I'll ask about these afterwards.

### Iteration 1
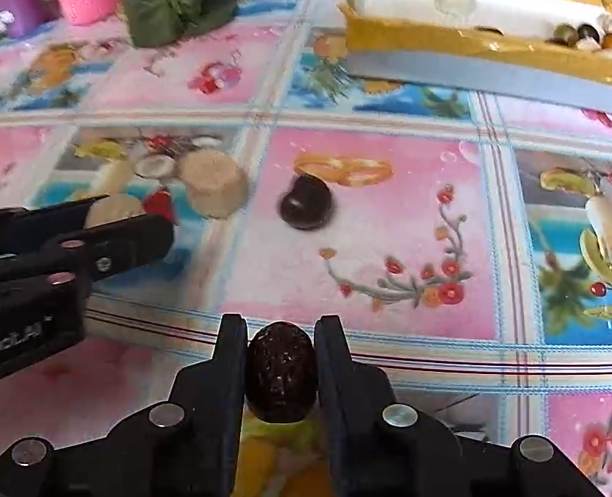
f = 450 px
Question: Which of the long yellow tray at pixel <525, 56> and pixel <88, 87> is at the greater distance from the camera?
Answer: pixel <88, 87>

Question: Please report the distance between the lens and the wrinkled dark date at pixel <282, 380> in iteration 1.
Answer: 0.113 metres


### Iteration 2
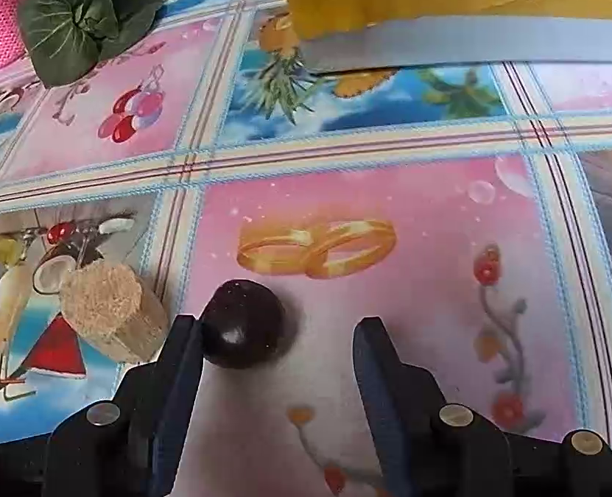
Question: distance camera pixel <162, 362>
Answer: 0.097 metres


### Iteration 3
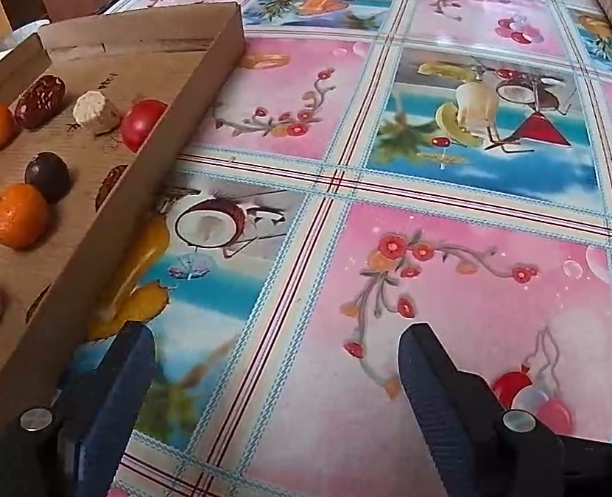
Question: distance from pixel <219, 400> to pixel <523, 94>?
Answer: 0.241 metres

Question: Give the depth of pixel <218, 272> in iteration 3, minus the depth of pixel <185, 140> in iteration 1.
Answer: -0.082 metres

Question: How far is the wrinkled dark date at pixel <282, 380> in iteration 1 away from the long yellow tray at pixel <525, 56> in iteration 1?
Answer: 0.254 metres

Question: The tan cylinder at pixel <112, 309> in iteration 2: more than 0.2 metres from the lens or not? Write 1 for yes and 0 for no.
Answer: 0

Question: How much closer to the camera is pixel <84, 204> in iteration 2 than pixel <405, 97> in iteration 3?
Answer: 0.062 metres

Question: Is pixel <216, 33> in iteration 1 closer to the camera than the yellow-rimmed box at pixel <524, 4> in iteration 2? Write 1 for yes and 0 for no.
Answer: 0

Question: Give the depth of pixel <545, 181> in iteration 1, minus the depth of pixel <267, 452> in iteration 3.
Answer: 0.093 metres

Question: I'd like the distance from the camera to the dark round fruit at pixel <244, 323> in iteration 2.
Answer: 0.125 metres

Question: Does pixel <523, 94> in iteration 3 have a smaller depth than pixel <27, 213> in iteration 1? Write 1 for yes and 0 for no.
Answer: 0

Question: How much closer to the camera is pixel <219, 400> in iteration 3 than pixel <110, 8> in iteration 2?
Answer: 0.117 metres

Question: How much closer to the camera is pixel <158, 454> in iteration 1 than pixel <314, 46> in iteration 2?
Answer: 0.113 metres

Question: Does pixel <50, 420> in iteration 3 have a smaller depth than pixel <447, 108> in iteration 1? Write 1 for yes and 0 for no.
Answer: 1

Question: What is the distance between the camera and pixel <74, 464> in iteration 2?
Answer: 0.062 metres

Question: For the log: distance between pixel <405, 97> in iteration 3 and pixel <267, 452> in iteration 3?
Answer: 0.207 metres

